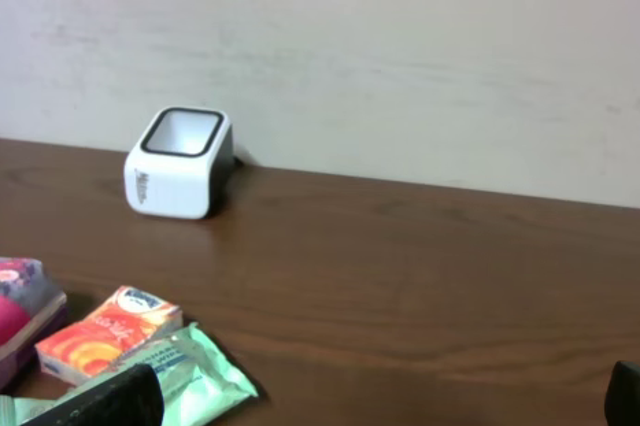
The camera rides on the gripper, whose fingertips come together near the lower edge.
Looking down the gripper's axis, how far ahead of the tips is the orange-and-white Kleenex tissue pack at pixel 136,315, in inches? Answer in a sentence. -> The gripper's remaining advance to be level with the orange-and-white Kleenex tissue pack at pixel 136,315 is 7.1 in.
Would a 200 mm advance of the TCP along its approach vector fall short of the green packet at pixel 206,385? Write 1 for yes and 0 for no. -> 0
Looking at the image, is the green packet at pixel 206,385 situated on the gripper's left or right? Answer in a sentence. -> To bring the tool in line with the green packet at pixel 206,385, nudge it left.
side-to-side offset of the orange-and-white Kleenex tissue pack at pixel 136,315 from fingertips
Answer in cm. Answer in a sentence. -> The side offset from the fingertips to the orange-and-white Kleenex tissue pack at pixel 136,315 works out to 16.4 cm to the left.
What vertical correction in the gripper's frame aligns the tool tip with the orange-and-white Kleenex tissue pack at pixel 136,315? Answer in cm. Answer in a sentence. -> For the arm to point straight at the orange-and-white Kleenex tissue pack at pixel 136,315, its up/down shift in the gripper's own frame is 9.7 cm down.
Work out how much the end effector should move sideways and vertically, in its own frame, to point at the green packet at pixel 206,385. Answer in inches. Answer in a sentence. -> To line the gripper up with the green packet at pixel 206,385 in its own frame, it should move 3.8 in to the left and 4.1 in down.
